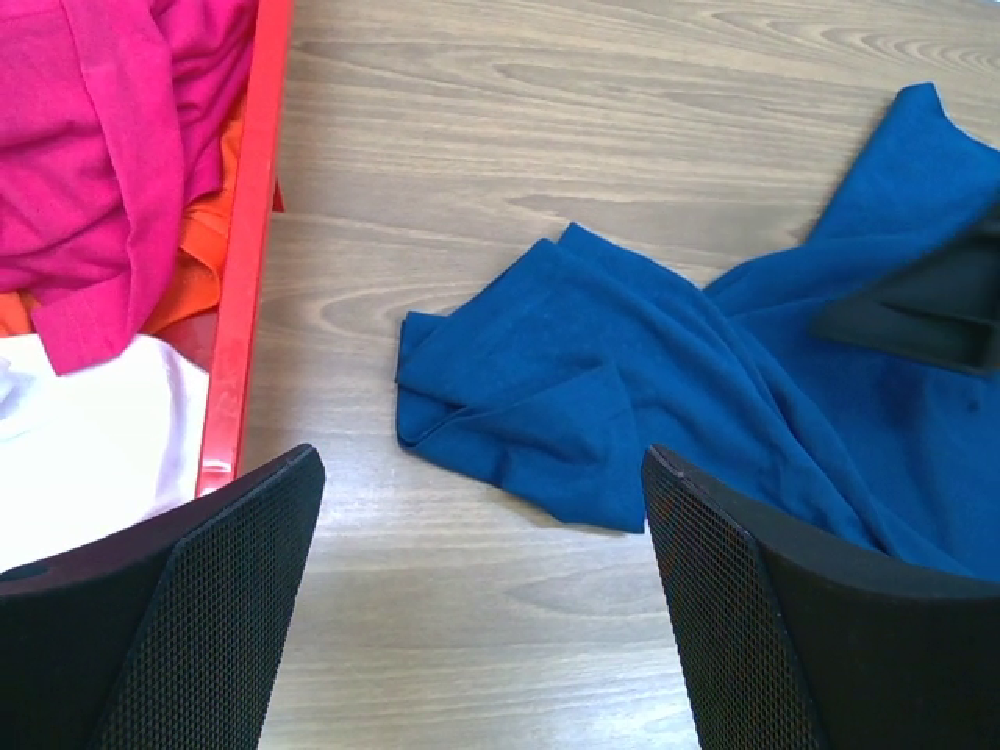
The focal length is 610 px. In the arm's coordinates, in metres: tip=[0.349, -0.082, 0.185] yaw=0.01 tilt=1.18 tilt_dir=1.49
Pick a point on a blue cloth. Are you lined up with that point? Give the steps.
Blue cloth: pixel (588, 358)
Going straight down, the gripper lands at: (419, 515)
Error right in the image: about 0.082 m
Error up in the image: about 0.080 m
Image right, in the arm's axes = (cos(yaw), sin(yaw)) = (cos(0.01), sin(0.01)) = (1.000, 0.010)
Image up, in the arm's axes = (-sin(yaw), cos(yaw)) = (-0.010, 1.000)
Move = error right * image right + error up * image up = 0.082 * (1.000, 0.010) + 0.080 * (-0.010, 1.000) = (0.081, 0.081) m
Goal = tip + move = (0.349, -0.082) + (0.081, 0.081) = (0.430, -0.001) m
Distance to move = sqrt(0.081^2 + 0.081^2) = 0.115 m
Lined up (within 0.02 m)? 0.115 >= 0.02, so no
